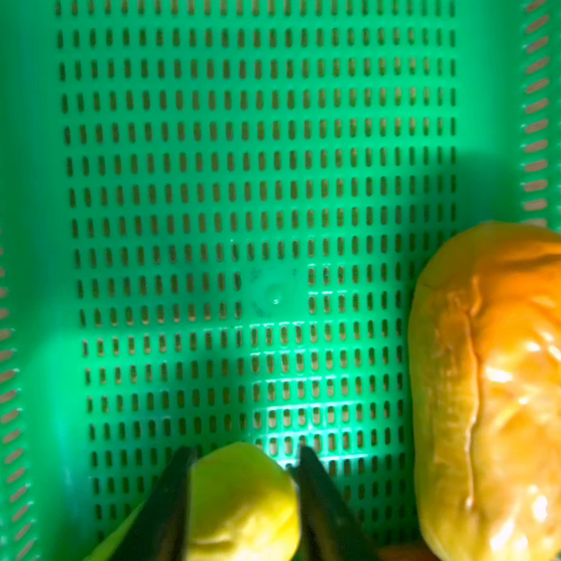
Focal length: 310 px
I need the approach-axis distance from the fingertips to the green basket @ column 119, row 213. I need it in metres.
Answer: about 0.067 m
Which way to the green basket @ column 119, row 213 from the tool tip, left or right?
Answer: left
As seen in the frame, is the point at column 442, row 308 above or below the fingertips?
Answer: above
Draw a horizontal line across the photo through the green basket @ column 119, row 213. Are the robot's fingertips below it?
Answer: yes
